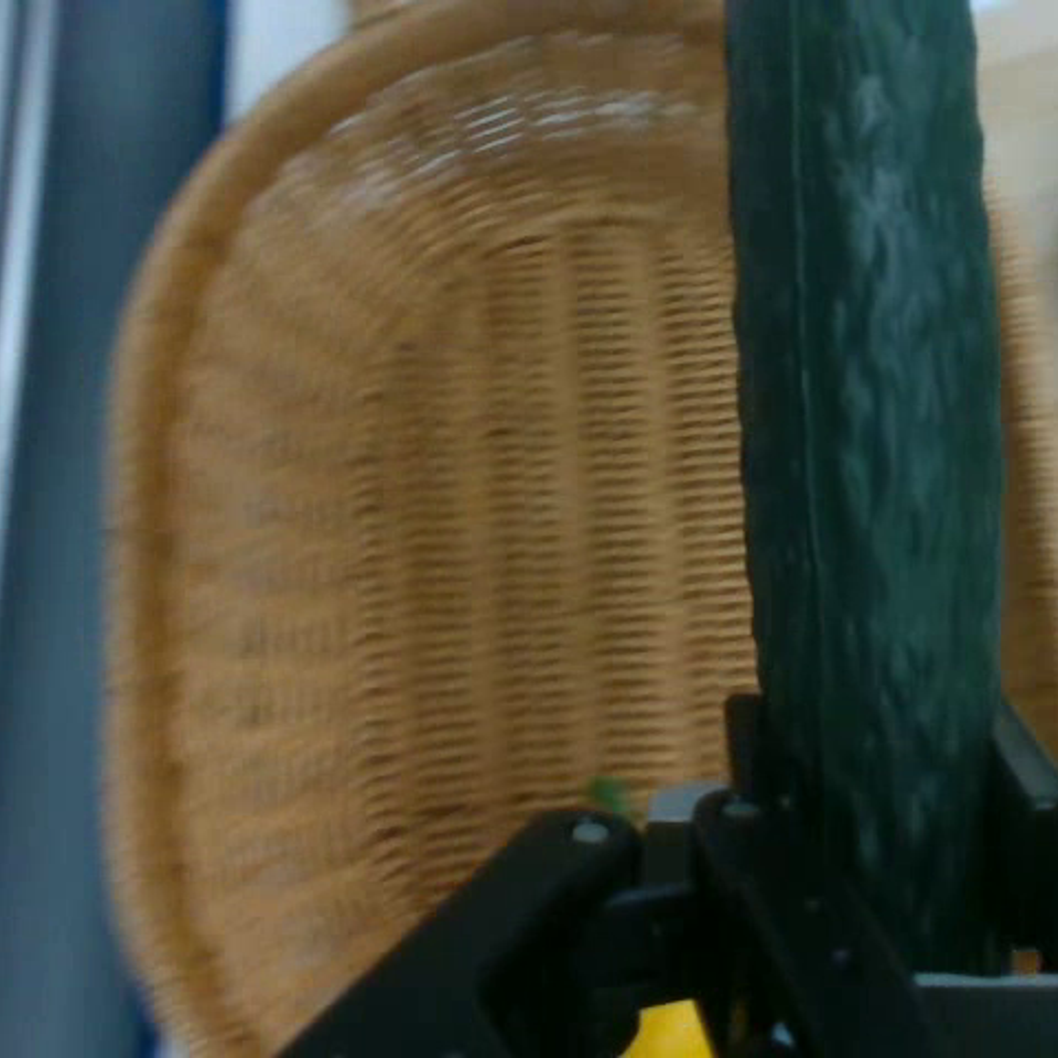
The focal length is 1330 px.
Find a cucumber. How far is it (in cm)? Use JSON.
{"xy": [865, 441], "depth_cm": 14.3}
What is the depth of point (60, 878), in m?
0.650
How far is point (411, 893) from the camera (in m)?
0.411
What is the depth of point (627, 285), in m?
0.446
